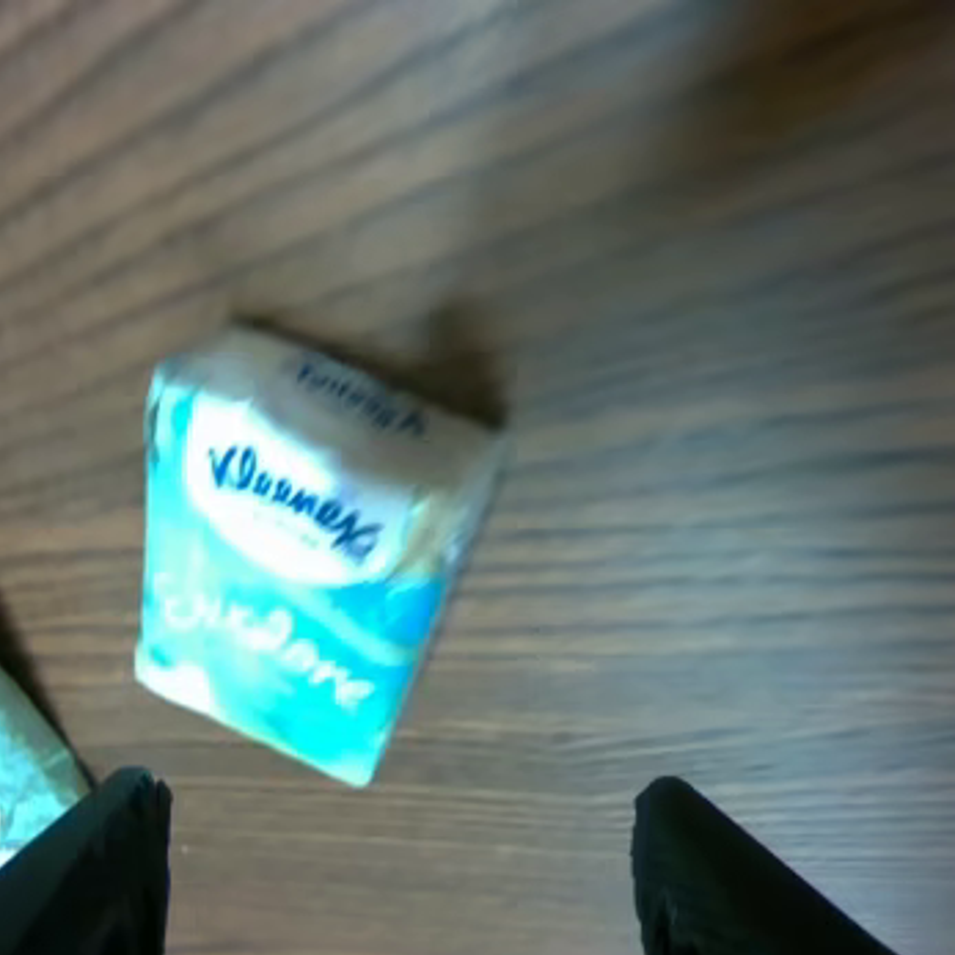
teleop check: sideways distance from claw to the small white-and-teal tissue pack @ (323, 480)? -> Taken left-right from the claw, the small white-and-teal tissue pack is located 1.5 cm left.
Need depth of the small white-and-teal tissue pack from the camera. -> The picture puts the small white-and-teal tissue pack at a depth of 13.1 cm.
If I want the jaws centered on the small white-and-teal tissue pack vertically in the wrist view, how far up or down do I go? -> Aligning the fingers with the small white-and-teal tissue pack, as seen in the wrist camera, takes a vertical move of 1.8 cm up.
